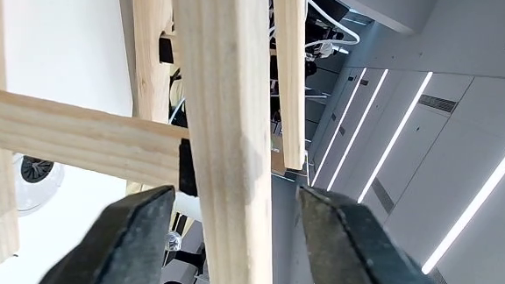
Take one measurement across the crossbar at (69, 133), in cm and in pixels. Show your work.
True size: about 2.7 cm
Endpoints: (63, 163), (75, 106)
Size in the image = sqrt((75 - 63)^2 + (163 - 106)^2) = 58 px
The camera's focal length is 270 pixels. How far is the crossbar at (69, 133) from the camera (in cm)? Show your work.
Depth = focal length * true size / size in the image = 270 * 2.7 / 58 = 12.6 cm
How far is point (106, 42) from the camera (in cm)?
23.3
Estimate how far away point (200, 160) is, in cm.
8.7
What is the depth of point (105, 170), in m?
0.122
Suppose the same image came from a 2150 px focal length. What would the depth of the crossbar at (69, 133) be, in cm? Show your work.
Depth = focal length * true size / size in the image = 2150 * 2.7 / 58 = 100.1 cm
